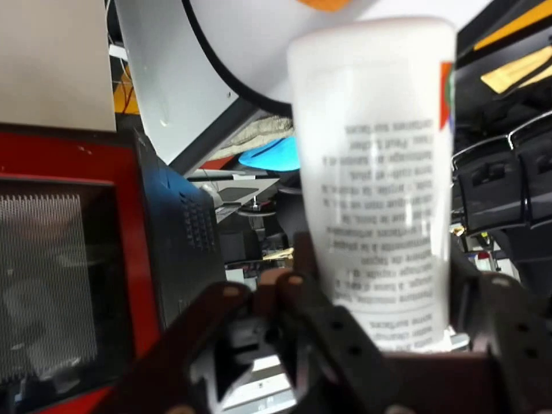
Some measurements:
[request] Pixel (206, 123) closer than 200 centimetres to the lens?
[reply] Yes
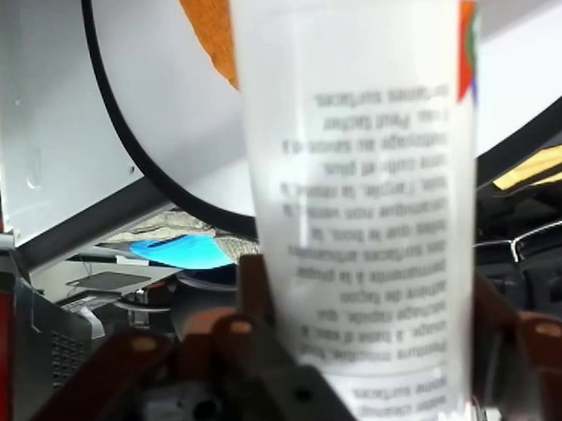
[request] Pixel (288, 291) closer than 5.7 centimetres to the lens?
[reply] No
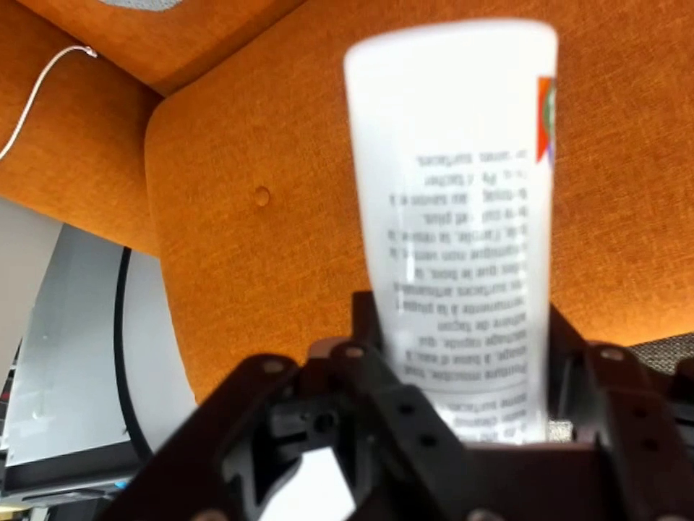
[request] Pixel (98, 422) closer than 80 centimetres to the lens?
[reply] No
